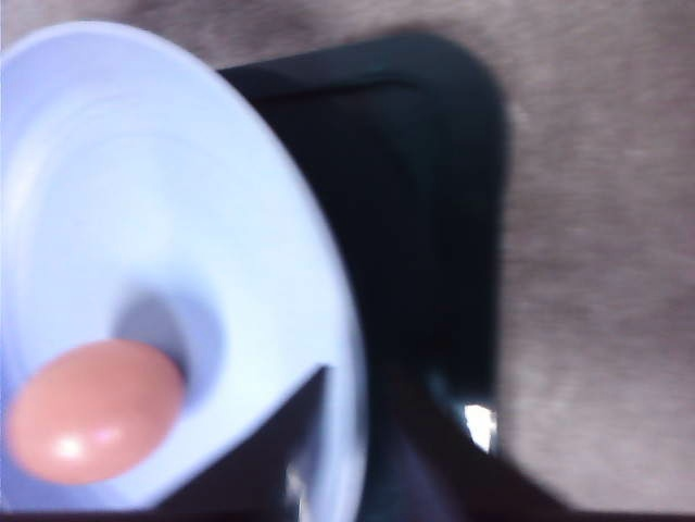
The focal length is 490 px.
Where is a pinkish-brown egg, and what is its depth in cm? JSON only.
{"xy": [91, 408], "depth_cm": 14.6}
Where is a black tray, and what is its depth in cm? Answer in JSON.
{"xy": [433, 196], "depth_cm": 12.1}
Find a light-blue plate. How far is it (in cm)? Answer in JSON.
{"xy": [162, 162], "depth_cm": 15.3}
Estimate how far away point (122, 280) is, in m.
0.18
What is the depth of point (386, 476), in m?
0.14
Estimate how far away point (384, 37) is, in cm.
12.3
